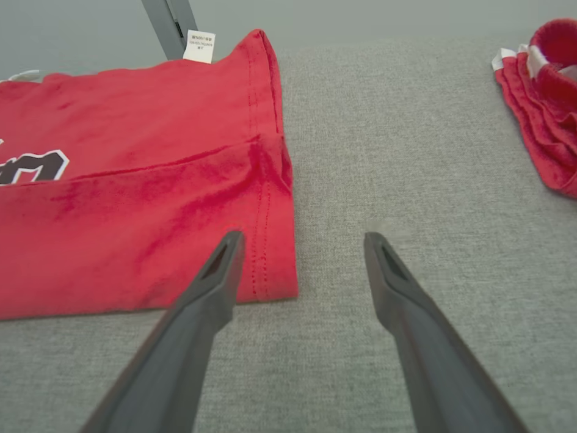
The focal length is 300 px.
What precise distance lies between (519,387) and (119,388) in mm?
131

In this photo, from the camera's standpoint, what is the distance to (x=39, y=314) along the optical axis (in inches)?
5.52

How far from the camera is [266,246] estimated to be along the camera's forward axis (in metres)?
0.14

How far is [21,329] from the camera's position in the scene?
0.456 ft

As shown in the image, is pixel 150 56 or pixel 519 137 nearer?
pixel 519 137

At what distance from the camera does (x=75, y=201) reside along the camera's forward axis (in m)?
0.16

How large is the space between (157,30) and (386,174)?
566mm

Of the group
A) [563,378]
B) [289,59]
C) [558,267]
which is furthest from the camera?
[289,59]

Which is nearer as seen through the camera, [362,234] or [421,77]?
[362,234]

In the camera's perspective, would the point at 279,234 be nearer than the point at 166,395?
No

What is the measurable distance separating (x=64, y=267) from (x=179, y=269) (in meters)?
0.06

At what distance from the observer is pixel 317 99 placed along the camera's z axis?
0.724 feet

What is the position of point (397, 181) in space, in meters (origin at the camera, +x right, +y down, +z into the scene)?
(0.061, -0.019, 0.166)

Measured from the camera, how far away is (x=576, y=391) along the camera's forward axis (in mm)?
104

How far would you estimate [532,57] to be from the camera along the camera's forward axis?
192mm

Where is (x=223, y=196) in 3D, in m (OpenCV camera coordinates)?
(-0.033, -0.010, 0.154)

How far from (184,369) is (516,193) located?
0.17 meters

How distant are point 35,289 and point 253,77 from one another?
0.20m

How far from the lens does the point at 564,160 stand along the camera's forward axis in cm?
15.7

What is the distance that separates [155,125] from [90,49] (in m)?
0.51

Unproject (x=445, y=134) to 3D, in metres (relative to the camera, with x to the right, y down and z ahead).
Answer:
(0.098, -0.051, 0.185)

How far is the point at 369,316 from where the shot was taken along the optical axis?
0.13 meters

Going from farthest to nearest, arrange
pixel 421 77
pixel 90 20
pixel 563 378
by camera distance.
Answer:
pixel 90 20 > pixel 421 77 > pixel 563 378
